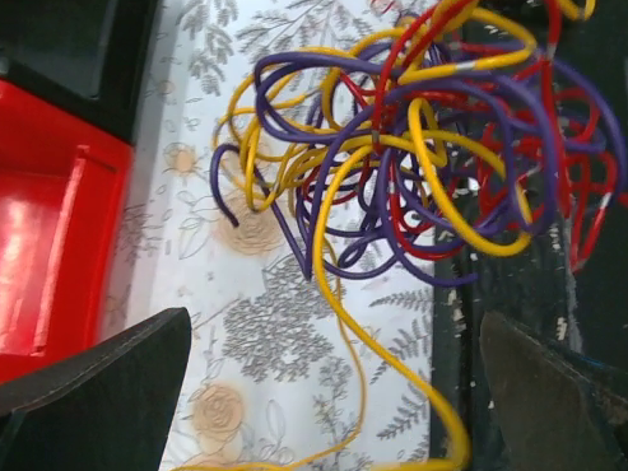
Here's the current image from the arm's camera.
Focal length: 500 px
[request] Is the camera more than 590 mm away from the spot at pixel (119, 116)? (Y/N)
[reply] N
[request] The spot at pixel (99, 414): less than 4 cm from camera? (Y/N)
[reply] N
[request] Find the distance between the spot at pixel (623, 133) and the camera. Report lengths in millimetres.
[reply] 333 mm
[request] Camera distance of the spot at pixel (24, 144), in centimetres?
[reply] 24.6 cm
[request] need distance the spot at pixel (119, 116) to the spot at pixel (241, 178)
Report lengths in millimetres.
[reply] 72 mm
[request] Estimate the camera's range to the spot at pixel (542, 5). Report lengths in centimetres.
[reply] 35.4 cm
